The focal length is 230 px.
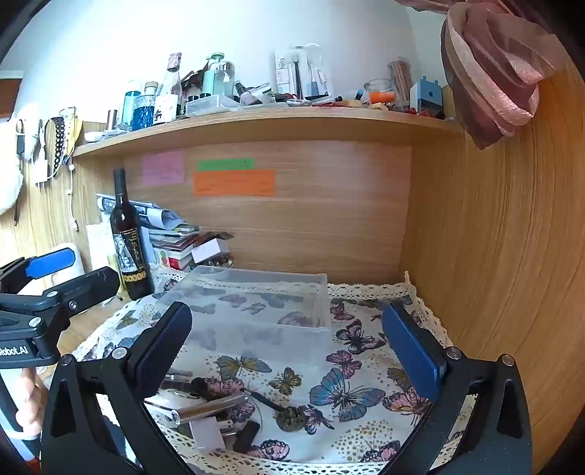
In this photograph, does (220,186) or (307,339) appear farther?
(220,186)

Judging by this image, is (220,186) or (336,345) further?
(220,186)

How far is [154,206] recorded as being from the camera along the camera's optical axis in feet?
1.393

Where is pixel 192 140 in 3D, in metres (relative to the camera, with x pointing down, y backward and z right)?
(-0.210, -0.406, -0.196)

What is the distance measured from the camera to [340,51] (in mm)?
387

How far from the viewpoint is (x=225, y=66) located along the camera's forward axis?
1.097 feet

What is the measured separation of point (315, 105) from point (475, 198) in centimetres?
25.0

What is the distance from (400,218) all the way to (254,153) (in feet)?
1.221

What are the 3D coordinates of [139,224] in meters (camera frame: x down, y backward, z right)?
(-0.039, -0.415, -0.319)

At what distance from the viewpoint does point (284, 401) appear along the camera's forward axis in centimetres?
22.6

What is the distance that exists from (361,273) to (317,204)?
202 mm

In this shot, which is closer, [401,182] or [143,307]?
[143,307]

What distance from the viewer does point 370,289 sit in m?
0.457

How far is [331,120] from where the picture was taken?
27.0cm

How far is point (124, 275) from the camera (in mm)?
395

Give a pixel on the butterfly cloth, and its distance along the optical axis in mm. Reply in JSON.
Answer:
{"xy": [351, 351], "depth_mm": 313}

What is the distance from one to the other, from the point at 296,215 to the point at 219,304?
0.259m

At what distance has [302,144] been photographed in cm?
46.4
